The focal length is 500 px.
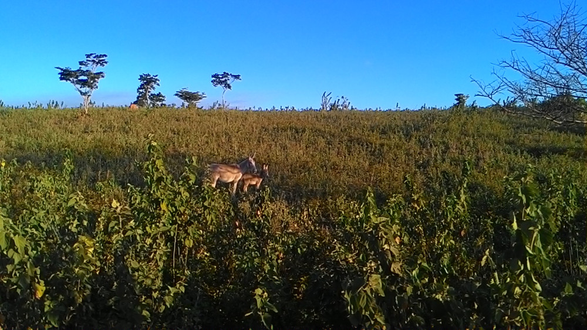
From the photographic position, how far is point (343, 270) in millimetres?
4836

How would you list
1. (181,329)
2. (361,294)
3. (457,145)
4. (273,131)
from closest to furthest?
(361,294) → (181,329) → (457,145) → (273,131)

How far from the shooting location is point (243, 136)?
20.3m

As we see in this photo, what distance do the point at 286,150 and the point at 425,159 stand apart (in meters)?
4.80

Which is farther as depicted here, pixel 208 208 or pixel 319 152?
pixel 319 152

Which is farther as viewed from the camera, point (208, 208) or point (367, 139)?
point (367, 139)

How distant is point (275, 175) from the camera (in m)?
14.3

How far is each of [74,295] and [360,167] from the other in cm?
1079

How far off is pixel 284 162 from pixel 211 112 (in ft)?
41.6

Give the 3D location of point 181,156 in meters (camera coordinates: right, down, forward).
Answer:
(-3.75, -0.30, 16.88)

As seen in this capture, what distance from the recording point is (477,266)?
5.79 metres

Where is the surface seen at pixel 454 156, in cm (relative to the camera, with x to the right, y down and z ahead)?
(494, -25, 1549)

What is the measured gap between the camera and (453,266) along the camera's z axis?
218 inches

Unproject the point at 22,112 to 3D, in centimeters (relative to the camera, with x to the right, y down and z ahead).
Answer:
(-1454, -280, 2700)

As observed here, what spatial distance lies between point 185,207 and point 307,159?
33.6 feet

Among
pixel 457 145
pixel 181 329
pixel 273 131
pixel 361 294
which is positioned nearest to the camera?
pixel 361 294

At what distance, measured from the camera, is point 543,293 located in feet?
14.3

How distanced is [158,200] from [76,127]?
63.1ft

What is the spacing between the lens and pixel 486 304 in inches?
160

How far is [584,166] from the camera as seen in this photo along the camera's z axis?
13641 millimetres

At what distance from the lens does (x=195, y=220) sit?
232 inches

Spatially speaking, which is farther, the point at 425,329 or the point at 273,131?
the point at 273,131

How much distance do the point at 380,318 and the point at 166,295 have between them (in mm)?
1932
